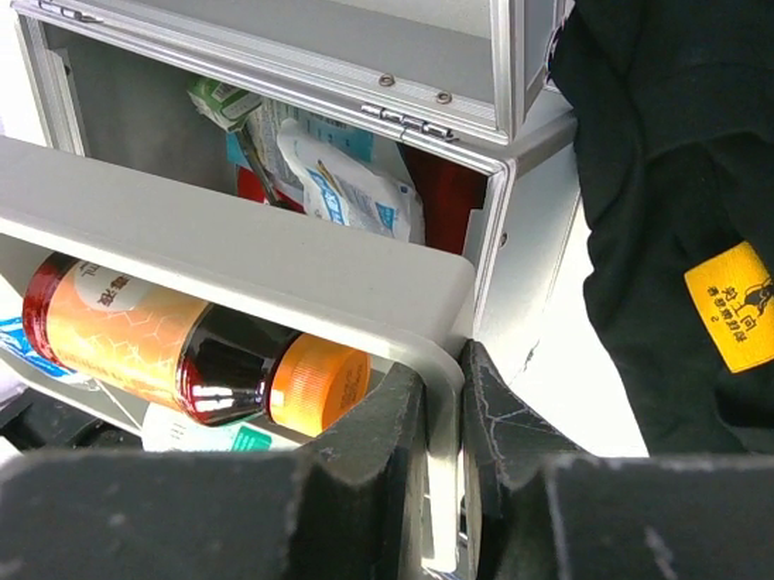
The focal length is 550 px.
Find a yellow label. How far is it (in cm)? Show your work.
Pixel: (732, 291)
Edge pixels: (716, 257), (767, 360)
Size in pixels = √((767 - 716)² + (360 - 257)²) = 115 px
True size ≈ 4.4 cm
Depth = focal length × true size / size in pixels = 550 × 4.4 / 115 = 21.0 cm
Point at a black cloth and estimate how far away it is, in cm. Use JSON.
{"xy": [732, 79], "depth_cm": 19.6}
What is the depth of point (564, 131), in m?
0.218
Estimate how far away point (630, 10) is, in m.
0.201
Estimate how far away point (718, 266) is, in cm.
21.7
